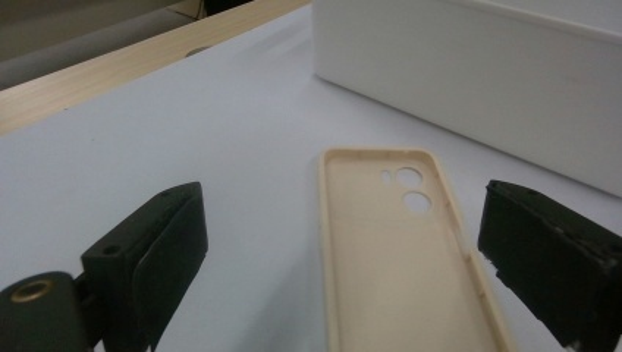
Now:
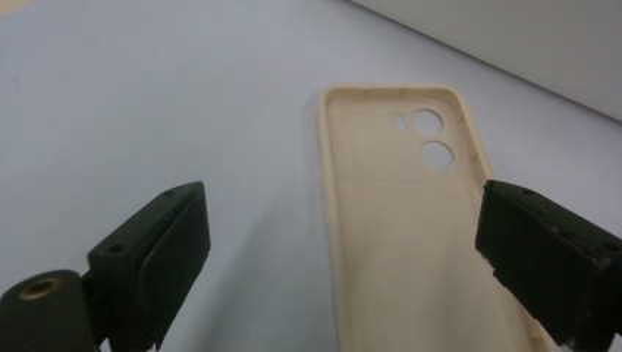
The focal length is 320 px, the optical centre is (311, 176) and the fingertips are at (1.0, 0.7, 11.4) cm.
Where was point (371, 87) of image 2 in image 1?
[362, 148]
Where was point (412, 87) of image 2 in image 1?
[396, 149]
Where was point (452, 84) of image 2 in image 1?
[428, 148]
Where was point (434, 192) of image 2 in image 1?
[414, 231]
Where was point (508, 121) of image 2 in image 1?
[478, 178]
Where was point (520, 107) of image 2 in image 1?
[488, 168]
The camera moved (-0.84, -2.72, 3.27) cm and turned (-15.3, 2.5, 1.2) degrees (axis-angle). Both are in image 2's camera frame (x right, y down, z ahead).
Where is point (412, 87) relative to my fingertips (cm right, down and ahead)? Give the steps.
Same point in image 1: (396, 149)
Lens distortion: small
Corrected for the turn = (396, 149) rotated by (15.3, -2.5, -1.2) degrees = (384, 58)
Shift in y = 58 - 87 = -29 px
Pixels from centre = 58 - 176 = -118 px
Depth = (focal length · move down - pixels from centre · move ahead) / shift = (320 · (-2.72) - (-118) · 3.27) / (-29) = (-870.4 - (-385.86)) / (-29) = -484.54 / (-29) = 16.7 cm
Right of the camera = (x - centre x) · depth / focal length = (412 - 311) · 16.7 / 320 = 5.3 cm
Down from the camera = (y - centre y) · depth / focal length = (87 - 176) · 16.7 / 320 = -4.6 cm
Offset = (right, down, depth) - fingertips = (5.3, -4.6, 16.7) - (1.0, 0.7, 11.4) = (4.3, -5.3, 5.3) cm
Would closing now pinch that exact spot? no
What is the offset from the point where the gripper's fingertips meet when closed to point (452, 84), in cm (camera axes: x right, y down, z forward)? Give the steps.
Same point in image 1: (428, 148)
Lens distortion: small
Corrected for the turn = (428, 148) rotated by (15.3, -2.5, -1.2) degrees = (418, 56)
Shift in x = 418 - 452 = -34 px
Pixels from centre = 418 - 311 = 107 px
Depth = (focal length · move right - pixels from centre · move ahead) / shift = (320 · (-0.84) - 107 · 3.27) / (-34) = (-268.8 - 349.89) / (-34) = -618.69 / (-34) = 18.2 cm
Right of the camera = (x - centre x) · depth / focal length = (452 - 311) · 18.2 / 320 = 8.0 cm
Down from the camera = (y - centre y) · depth / focal length = (84 - 176) · 18.2 / 320 = -5.2 cm
Offset = (right, down, depth) - fingertips = (8.0, -5.2, 18.2) - (1.0, 0.7, 11.4) = (7.0, -5.9, 6.8) cm
Would closing now pinch that exact spot? no
